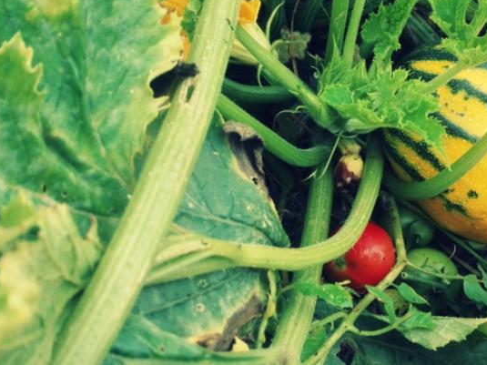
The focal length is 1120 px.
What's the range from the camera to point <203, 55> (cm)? 74.8 cm
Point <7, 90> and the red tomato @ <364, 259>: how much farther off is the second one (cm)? 26.3 cm
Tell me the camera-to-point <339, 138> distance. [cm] 89.1 cm
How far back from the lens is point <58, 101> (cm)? 67.6 cm
